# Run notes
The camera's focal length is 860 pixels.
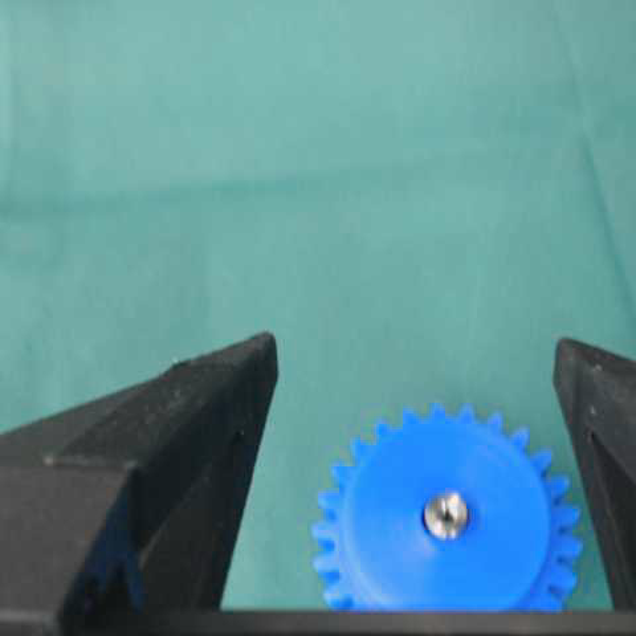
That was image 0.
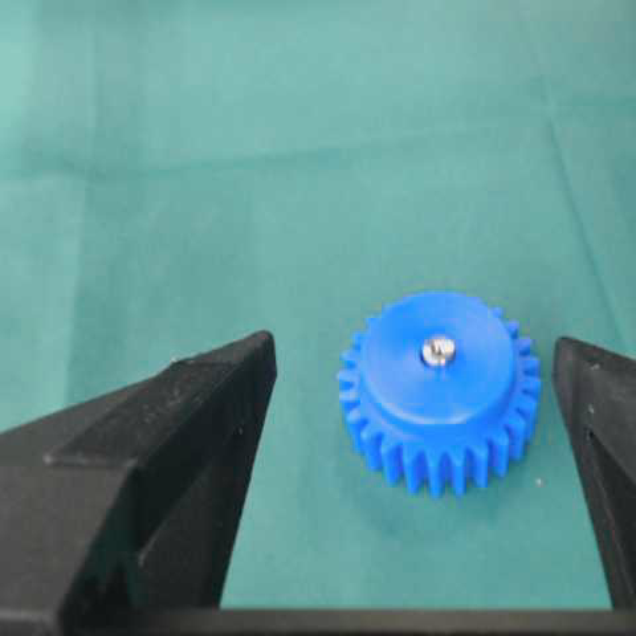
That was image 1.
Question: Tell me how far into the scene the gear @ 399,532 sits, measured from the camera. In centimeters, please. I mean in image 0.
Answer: approximately 24.0 cm

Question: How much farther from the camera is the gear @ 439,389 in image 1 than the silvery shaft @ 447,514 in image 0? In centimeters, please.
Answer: 7.6 cm

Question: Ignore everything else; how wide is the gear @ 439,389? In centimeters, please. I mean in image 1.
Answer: approximately 7.7 cm

